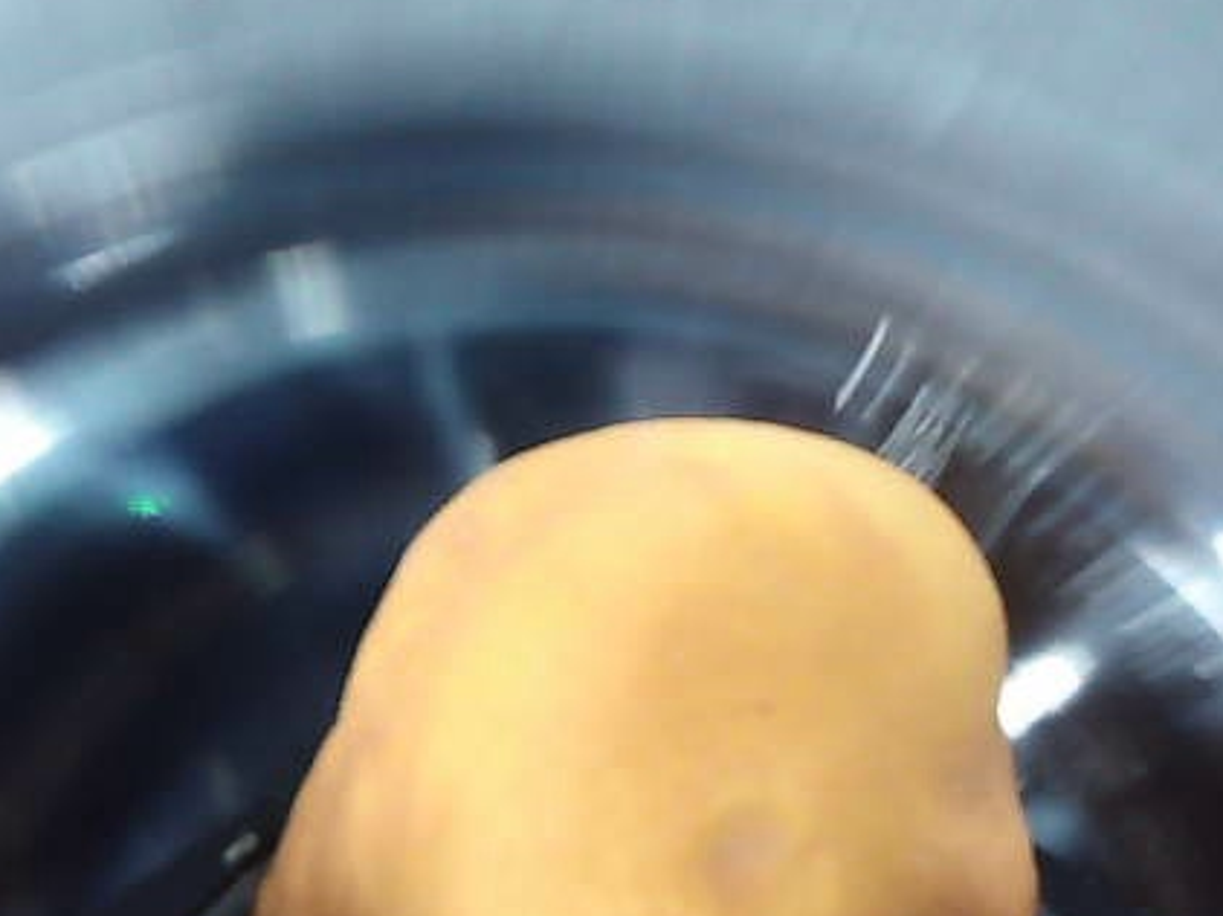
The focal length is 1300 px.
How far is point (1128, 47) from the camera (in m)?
0.309
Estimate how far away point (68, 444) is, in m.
0.182
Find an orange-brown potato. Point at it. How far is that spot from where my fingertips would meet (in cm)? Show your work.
Where the fingertips would meet: at (613, 831), depth ≈ 13.4 cm
Orange-brown potato: at (650, 847), depth ≈ 9.1 cm
Ahead = object depth - fingertip depth = 9.1 - 13.4 = -4.3 cm
Right of the fingertips ≈ 0.3 cm
Down from the fingertips ≈ -0.7 cm
Total distance = √(ahead² + right² + down²) = √((-4.3)² + 0.3² + (-0.7)²) = 4.4 cm
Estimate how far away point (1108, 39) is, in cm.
31.0
